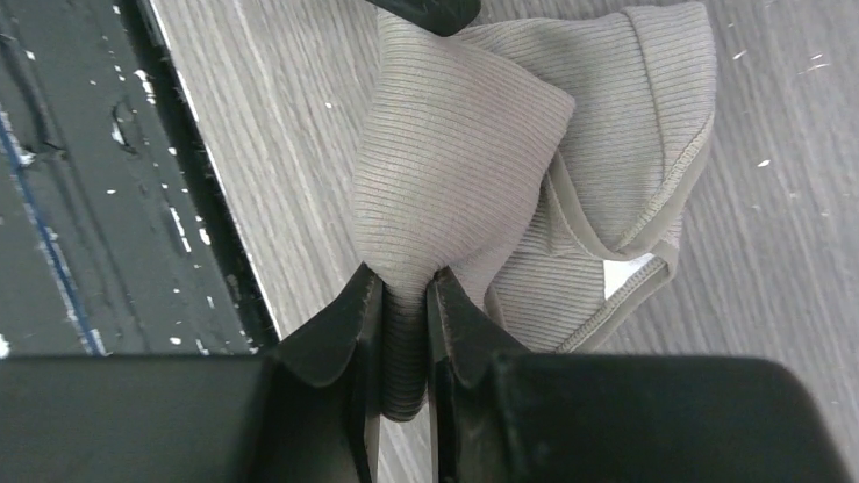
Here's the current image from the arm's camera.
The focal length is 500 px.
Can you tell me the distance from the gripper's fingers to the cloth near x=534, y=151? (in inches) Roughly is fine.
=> 2 in.
